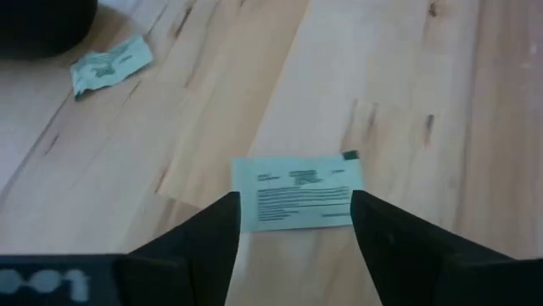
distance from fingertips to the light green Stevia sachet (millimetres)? 18 mm
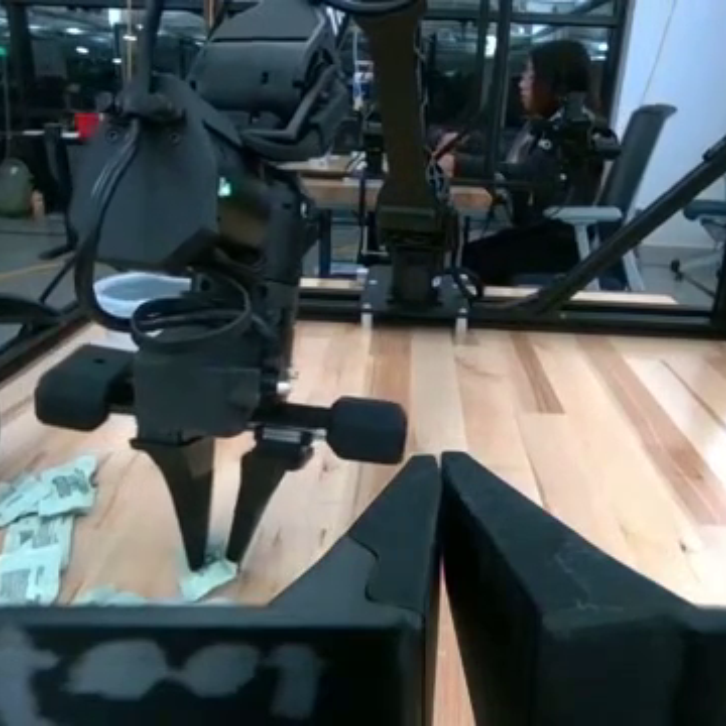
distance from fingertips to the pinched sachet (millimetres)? 278 mm
